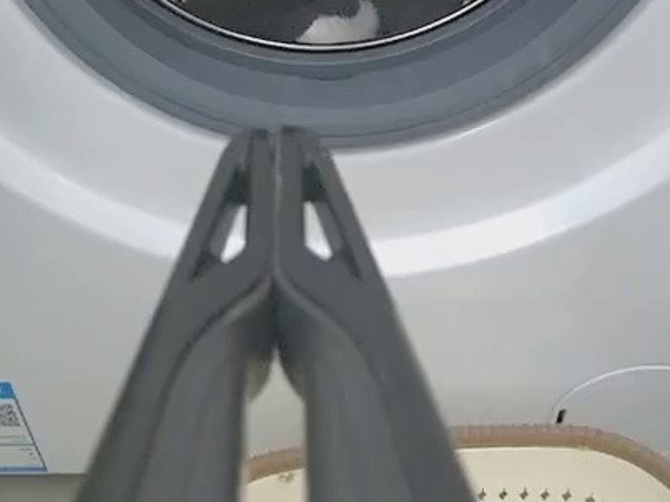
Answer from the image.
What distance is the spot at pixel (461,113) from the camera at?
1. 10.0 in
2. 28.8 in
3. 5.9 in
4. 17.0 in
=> 4.
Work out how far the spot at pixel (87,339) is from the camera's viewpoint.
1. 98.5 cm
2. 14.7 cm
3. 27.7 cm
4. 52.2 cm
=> 4.
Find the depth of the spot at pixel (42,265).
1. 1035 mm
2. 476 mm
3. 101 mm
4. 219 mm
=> 2.
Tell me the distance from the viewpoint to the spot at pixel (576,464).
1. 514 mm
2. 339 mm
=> 1.
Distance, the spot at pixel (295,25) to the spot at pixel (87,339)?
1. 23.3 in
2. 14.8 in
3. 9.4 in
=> 3.
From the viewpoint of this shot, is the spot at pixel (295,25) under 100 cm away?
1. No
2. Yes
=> 2.
